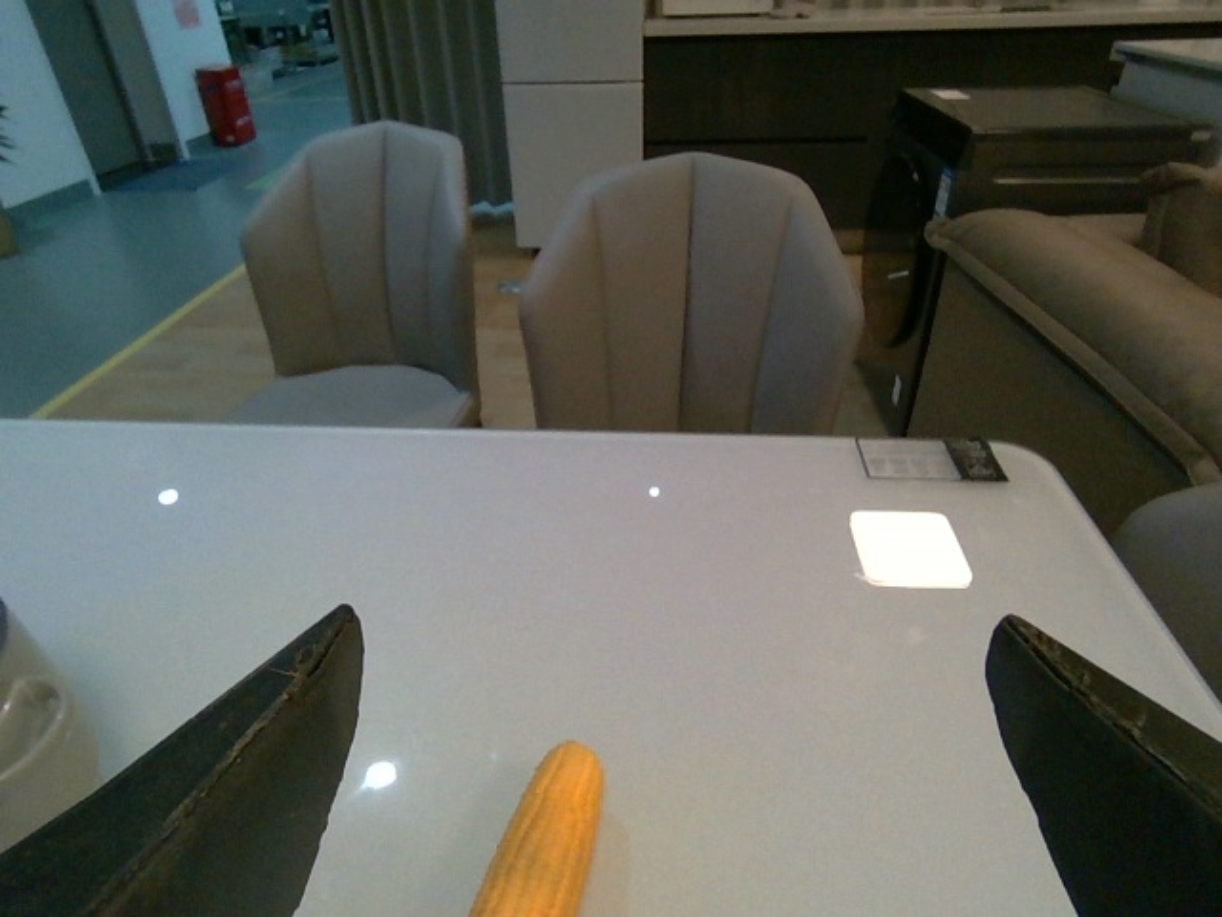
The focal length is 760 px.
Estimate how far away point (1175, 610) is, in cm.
59.4
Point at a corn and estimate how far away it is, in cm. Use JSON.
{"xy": [545, 831], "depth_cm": 37.3}
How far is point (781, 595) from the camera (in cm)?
61.7
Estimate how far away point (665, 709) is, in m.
0.513
